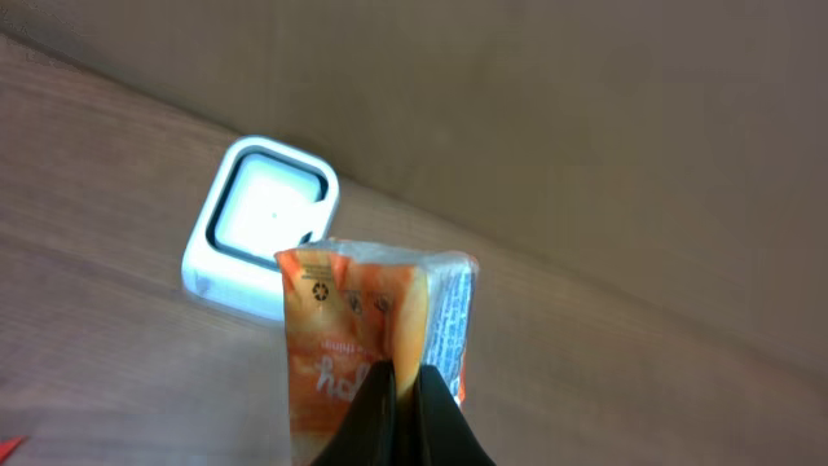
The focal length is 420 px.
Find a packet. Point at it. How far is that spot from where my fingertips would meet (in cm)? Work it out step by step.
Where the fingertips would meet: pixel (409, 385), depth ≈ 9.5 cm
Packet: pixel (378, 298), depth ≈ 9.0 cm
Forward = object depth − fingertip depth = 9.0 − 9.5 = -0.5 cm
Right of the fingertips ≈ -0.7 cm
Down from the fingertips ≈ -2.1 cm
Total distance = √(forward² + right² + down²) = √((-0.5)² + (-0.7)² + (-2.1)²) = 2.3 cm
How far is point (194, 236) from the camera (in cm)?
30.0
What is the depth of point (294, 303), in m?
0.100
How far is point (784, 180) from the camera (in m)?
0.298
